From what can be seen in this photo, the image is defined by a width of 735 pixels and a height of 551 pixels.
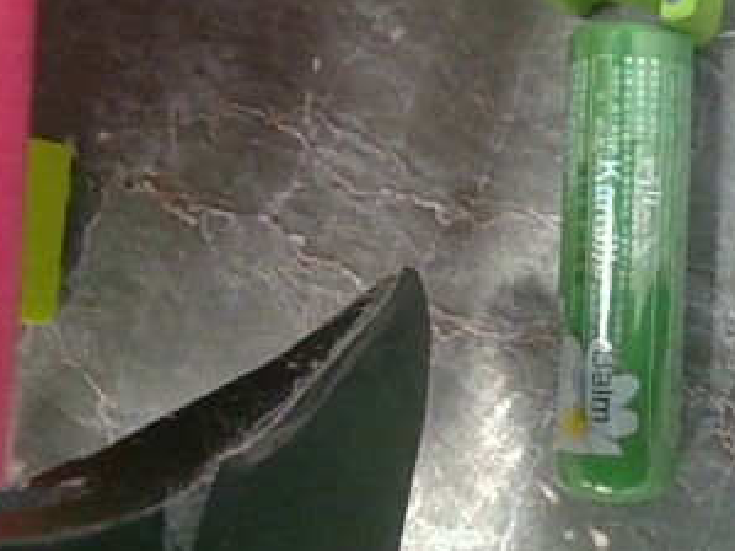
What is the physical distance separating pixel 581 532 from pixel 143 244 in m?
0.093

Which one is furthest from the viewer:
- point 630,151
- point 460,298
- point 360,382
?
point 460,298

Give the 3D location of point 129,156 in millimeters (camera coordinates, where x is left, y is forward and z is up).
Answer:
(41, 207, 22)

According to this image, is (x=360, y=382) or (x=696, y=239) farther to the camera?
(x=696, y=239)

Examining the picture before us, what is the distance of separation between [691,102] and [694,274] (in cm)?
2.7

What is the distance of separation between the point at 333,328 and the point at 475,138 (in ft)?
0.202

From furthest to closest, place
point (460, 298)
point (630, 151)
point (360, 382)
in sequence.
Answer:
1. point (460, 298)
2. point (630, 151)
3. point (360, 382)

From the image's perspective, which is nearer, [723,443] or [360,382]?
[360,382]

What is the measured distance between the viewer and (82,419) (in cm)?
20.8

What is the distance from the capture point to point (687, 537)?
0.159m

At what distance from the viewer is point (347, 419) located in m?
0.110

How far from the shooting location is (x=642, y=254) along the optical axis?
0.482 ft

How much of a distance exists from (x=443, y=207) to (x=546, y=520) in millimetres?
53

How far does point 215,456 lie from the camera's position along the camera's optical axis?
0.299 feet

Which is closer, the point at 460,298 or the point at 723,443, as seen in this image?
the point at 723,443

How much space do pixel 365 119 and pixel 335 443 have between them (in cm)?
9.0

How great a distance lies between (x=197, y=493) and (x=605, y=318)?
8.0cm

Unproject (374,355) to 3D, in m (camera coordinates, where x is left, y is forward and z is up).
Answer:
(-0.001, 0.121, -0.009)

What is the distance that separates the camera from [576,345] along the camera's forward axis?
5.92 inches

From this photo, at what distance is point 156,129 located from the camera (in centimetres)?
20.5

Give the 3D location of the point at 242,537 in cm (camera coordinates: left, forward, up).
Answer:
(0.8, 8.4, -1.9)

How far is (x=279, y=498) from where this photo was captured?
0.302ft

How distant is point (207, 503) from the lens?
0.260 ft
